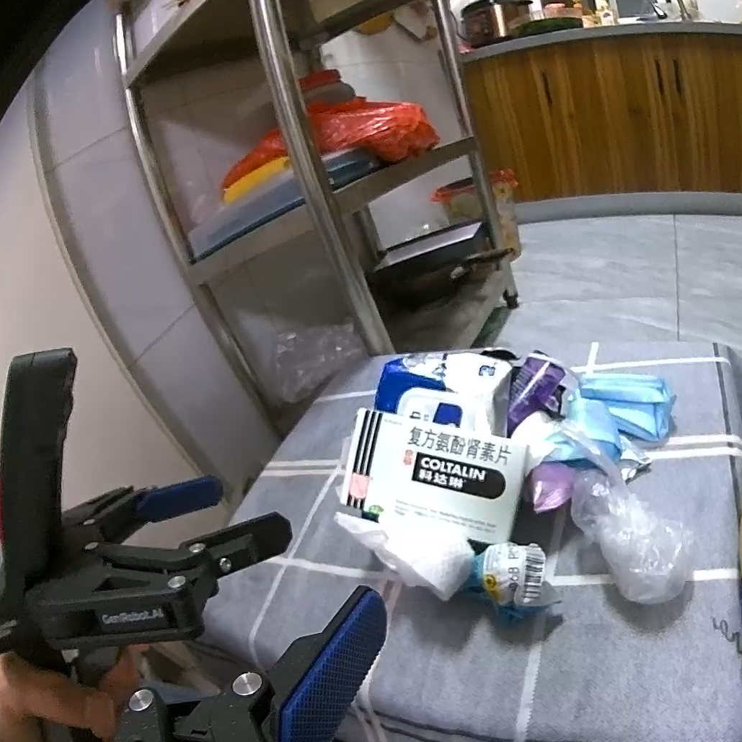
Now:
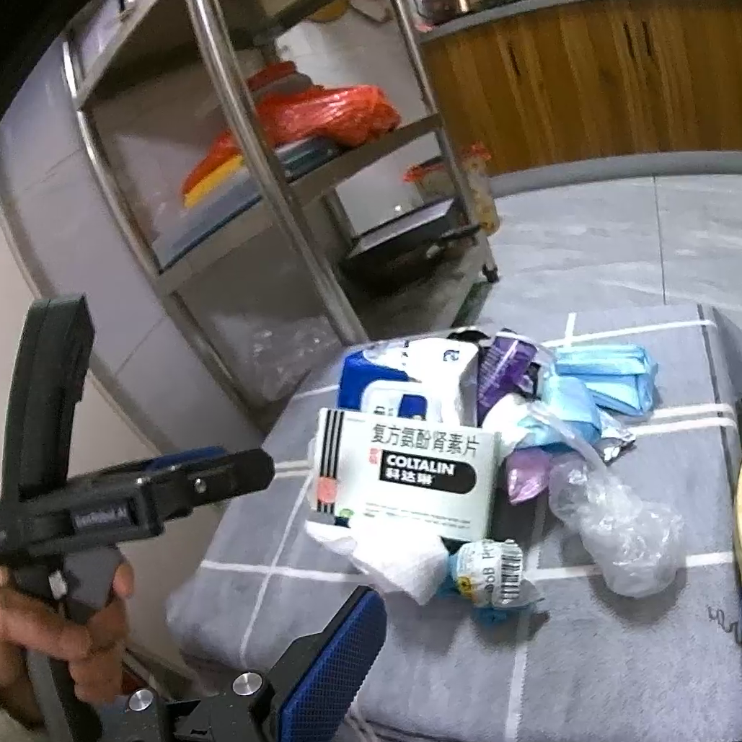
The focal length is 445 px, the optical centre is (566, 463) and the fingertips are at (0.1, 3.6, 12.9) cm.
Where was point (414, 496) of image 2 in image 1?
[445, 498]
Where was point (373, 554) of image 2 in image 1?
[402, 549]
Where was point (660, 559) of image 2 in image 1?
[671, 569]
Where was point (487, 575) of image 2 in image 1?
[511, 574]
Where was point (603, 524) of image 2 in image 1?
[621, 534]
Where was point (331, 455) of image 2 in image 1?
[366, 453]
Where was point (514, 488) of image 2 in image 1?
[538, 498]
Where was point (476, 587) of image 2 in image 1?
[500, 585]
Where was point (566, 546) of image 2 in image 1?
[582, 556]
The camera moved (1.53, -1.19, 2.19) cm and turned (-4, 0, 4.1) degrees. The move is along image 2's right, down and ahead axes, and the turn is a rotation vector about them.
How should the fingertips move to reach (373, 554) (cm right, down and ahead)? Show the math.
Same point in image 1: (402, 549)
Lens distortion: too large to triangulate
Depth by eye ≈ 23.2 cm
Right of the camera ≈ -11.0 cm
Down from the camera ≈ 5.2 cm
Offset = (right, down, depth) − fingertips = (-11.0, 5.2, 23.2) − (0.1, 3.6, 12.9) = (-11.1, 1.6, 10.3) cm
Between the fingers? no
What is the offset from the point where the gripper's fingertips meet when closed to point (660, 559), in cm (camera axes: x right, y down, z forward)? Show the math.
Same point in image 1: (671, 569)
Lens distortion: small
With the camera's turn undone = (671, 569) rotated by (4, 0, -4.1) degrees = (676, 529)
Parallax in y = 529 − 559 = -30 px
Pixels from centre = 529 − 463 = 66 px
Depth = (focal length × move down − pixels from centre × move ahead) ÷ parallax = (445 × (-1.19) − 66 × 2.19) ÷ (-30) = (-529.55 − 144.54) ÷ (-30) = -674.09 ÷ (-30) = 22.5 cm
Right of the camera ≈ 4.9 cm
Down from the camera ≈ 5.0 cm
Offset = (right, down, depth) − fingertips = (4.9, 5.0, 22.5) − (0.1, 3.6, 12.9) = (4.8, 1.4, 9.6) cm
Between the fingers? no
